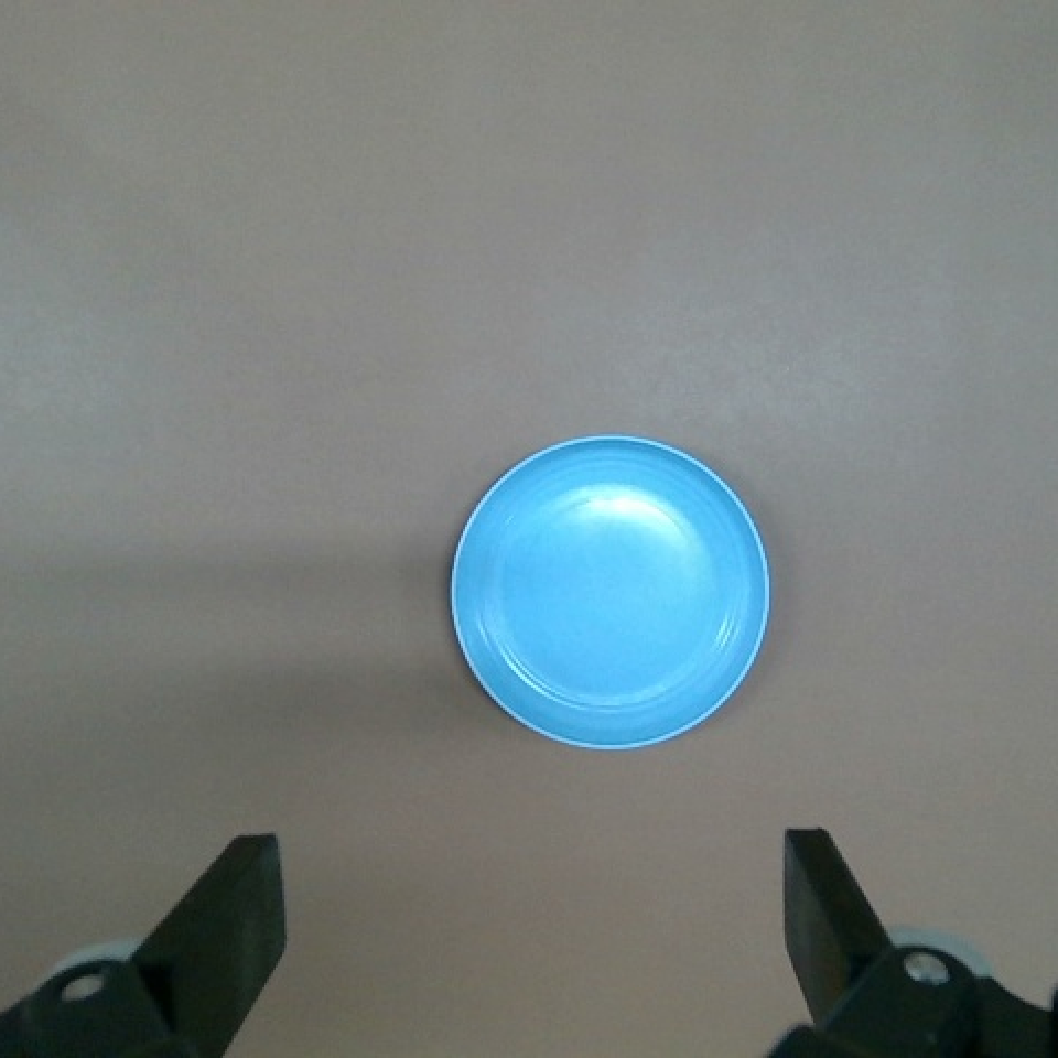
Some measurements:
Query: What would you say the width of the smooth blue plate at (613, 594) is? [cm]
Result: 19.8 cm
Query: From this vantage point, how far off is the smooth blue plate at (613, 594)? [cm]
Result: 54.8 cm
